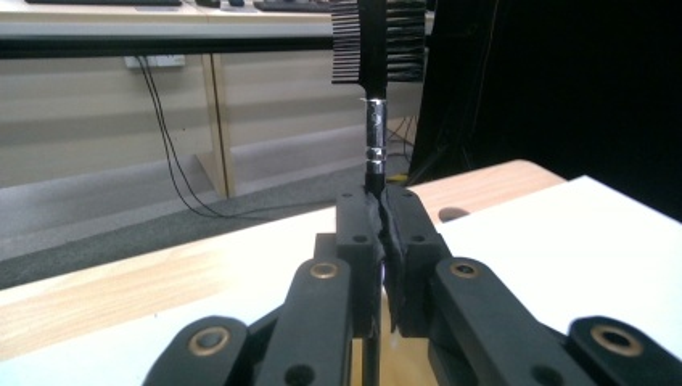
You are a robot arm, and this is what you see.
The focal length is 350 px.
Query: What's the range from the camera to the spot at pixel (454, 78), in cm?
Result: Roughly 129.7 cm from the viewpoint.
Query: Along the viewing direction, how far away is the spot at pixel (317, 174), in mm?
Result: It's about 1794 mm away.
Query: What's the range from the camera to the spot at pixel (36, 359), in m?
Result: The camera is 0.238 m from the spot at pixel (36, 359).
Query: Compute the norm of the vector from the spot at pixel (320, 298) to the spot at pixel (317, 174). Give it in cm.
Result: The distance is about 174.0 cm.
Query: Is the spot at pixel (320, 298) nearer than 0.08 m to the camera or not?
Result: yes
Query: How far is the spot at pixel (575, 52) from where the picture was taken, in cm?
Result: It's about 98.4 cm away.
